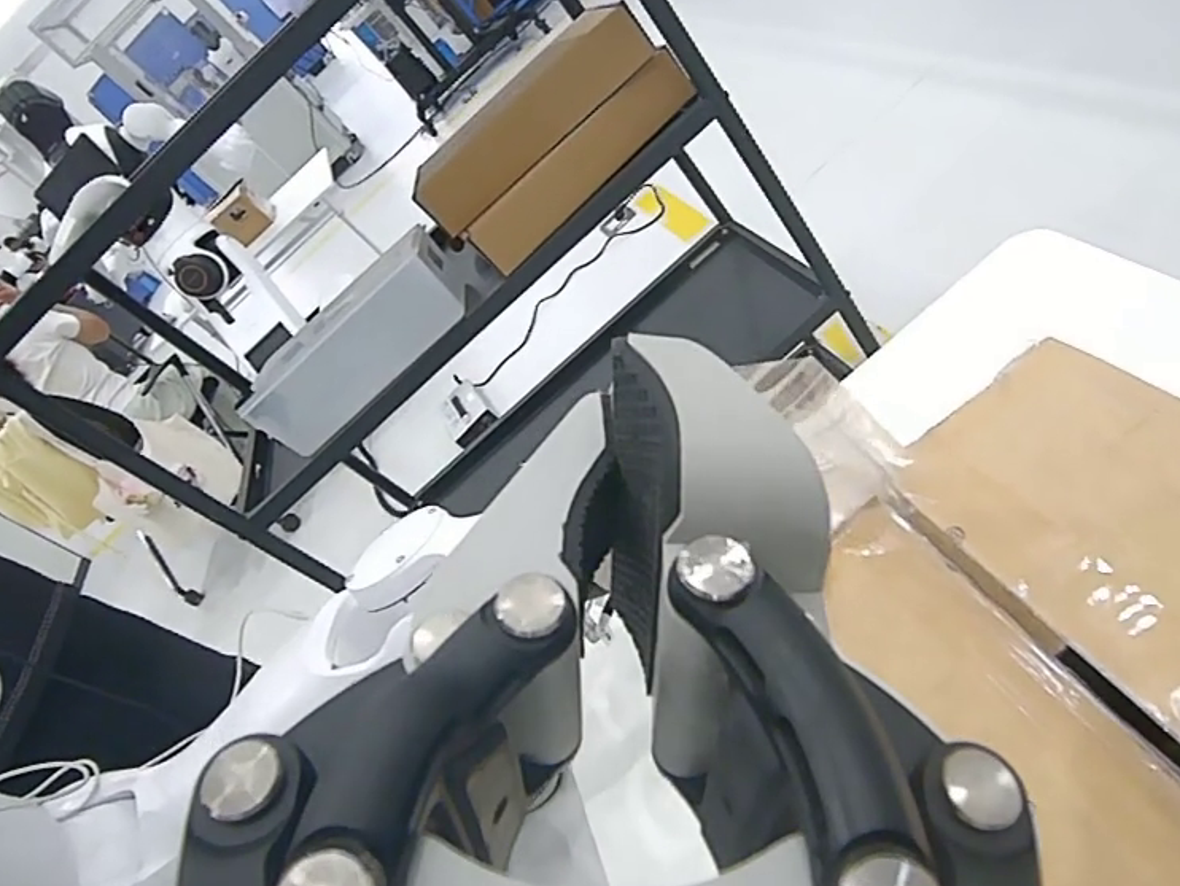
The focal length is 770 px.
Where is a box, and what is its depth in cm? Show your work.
Position in the image: (651, 99)
Opposite edges: (484, 255), (681, 70)
Span in the image = √((681 − 484)² + (255 − 70)²) = 270 px
Physical span ≈ 29.2 cm
Depth = focal length × physical span / span in the image = 770 × 29.2 / 270 = 83.3 cm
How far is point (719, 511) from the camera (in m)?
0.09
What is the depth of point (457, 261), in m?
0.86
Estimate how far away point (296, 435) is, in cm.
82.2
